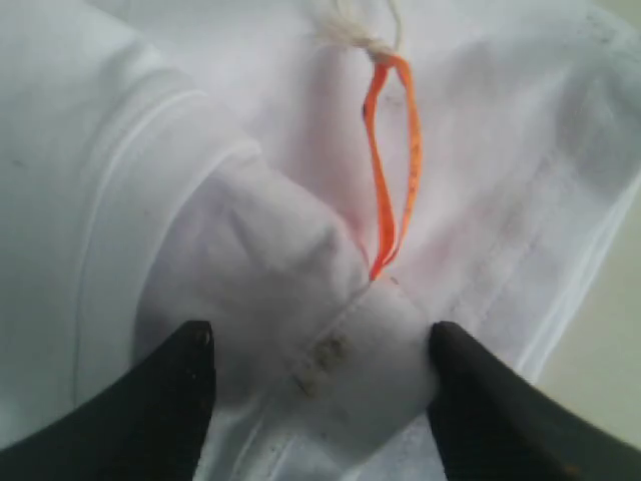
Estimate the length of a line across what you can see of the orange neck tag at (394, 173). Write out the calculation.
Actual size ≈ 5.6 cm
Edge pixels: (390, 56), (397, 252)
Size in pixels = √((397 − 390)² + (252 − 56)²) = 196 px
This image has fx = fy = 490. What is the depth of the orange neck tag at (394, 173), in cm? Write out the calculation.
Depth = focal length × actual size ÷ size in pixels = 490 × 5.6 ÷ 196 = 14.0 cm
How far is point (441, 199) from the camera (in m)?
0.14
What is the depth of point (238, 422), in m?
0.12
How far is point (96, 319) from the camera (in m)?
0.12
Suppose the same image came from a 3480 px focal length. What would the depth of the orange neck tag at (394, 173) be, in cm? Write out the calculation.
Depth = focal length × actual size ÷ size in pixels = 3480 × 5.6 ÷ 196 = 99.4 cm
